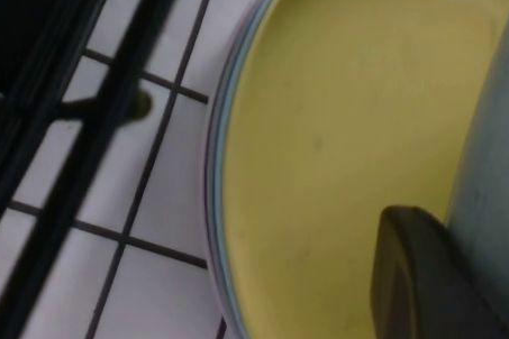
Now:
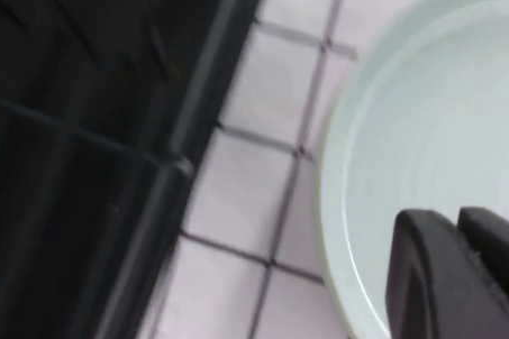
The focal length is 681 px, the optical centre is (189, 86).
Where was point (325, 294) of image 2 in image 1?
[194, 279]
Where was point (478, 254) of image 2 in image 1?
on the gripper
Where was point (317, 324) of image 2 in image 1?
[180, 319]
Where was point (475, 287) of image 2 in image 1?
on the gripper
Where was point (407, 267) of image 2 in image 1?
on the gripper
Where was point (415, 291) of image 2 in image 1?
on the gripper
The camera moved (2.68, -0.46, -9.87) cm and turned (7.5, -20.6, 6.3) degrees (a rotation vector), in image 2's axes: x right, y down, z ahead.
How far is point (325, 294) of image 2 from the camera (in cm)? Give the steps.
Match in image 1: (194, 279)
Lens distortion: small
Corrected for the turn = (194, 279) rotated by (-7.5, 20.6, -6.3) degrees = (488, 384)
Parallax in x = 488 - 325 = 163 px
Pixels from centre = 488 - 189 = 299 px
Depth = (focal length · move right - pixels from centre · move ahead) / parallax = (681 · 2.68 - 299 · (-9.87)) / 163 = (1825.08 - (-2951.13)) / 163 = 4776.21 / 163 = 29.3 cm
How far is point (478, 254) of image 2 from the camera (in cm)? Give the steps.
Match in image 1: it moves with the camera, so can't triangulate
Estimated depth ≈ 9.6 cm
